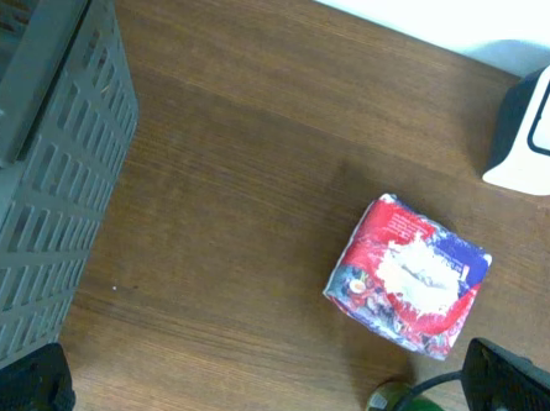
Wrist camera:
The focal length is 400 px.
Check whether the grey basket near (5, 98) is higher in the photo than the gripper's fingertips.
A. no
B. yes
B. yes
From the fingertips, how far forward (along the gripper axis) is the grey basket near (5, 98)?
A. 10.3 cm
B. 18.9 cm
A. 10.3 cm
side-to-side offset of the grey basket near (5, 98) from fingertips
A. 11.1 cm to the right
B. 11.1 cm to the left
B. 11.1 cm to the left
